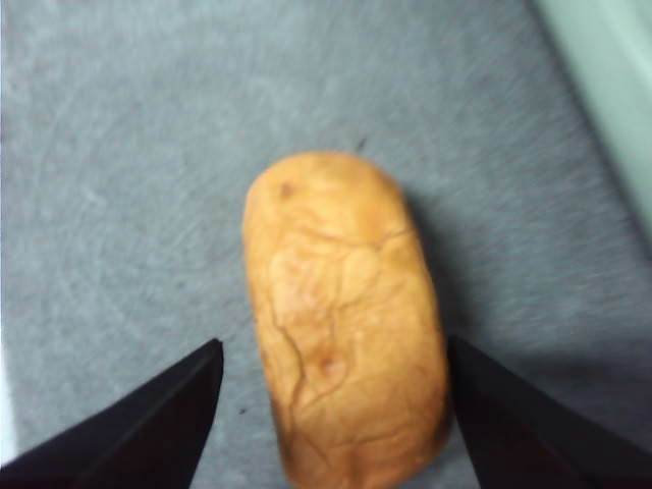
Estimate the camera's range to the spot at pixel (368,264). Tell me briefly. Approximately 10.6 cm.
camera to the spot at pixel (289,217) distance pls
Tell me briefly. 11.3 cm.
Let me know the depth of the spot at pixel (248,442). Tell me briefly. It's 14.7 cm away.
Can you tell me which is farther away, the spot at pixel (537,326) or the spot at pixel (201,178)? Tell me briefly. The spot at pixel (201,178), by depth.
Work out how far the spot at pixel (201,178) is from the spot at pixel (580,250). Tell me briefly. approx 13.2 cm
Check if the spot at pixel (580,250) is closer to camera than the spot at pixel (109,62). Yes.
